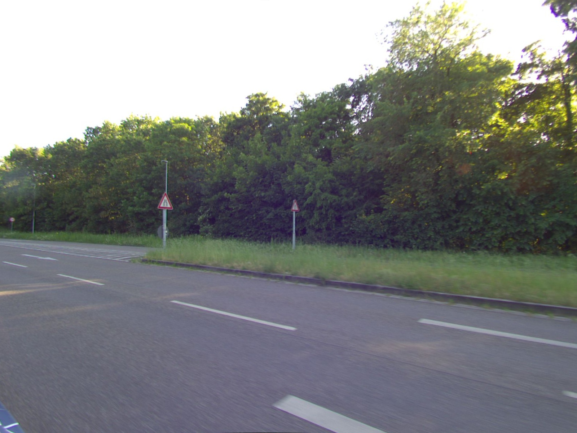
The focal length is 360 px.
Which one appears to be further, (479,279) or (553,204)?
(553,204)

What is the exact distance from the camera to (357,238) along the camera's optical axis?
83.7 ft

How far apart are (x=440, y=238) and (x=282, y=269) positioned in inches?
635

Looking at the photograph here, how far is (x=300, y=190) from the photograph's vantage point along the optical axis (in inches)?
1067

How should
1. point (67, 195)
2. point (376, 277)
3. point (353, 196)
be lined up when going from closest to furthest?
point (376, 277), point (353, 196), point (67, 195)

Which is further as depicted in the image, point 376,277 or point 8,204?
point 8,204

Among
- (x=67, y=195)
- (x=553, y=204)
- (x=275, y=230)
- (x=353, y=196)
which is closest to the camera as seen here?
(x=553, y=204)

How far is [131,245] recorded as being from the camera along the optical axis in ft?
106

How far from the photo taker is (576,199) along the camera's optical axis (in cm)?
1938

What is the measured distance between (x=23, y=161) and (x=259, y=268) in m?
72.2

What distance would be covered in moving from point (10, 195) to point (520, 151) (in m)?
75.6

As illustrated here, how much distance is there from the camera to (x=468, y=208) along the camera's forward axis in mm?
22746

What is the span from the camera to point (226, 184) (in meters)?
34.7

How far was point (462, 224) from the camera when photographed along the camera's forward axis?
22.4 m

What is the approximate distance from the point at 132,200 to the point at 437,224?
3347cm

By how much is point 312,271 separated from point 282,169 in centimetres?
2103

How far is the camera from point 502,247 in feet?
71.3

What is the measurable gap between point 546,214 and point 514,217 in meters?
1.75

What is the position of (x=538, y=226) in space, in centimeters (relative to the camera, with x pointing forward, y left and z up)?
(2042, -1356, -50)

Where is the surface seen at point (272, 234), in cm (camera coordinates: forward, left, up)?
(3039, 142, -149)

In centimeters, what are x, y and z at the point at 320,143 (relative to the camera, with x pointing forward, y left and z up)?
(3242, -283, 631)

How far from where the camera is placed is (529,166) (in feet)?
68.8

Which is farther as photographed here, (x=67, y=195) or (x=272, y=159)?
(x=67, y=195)
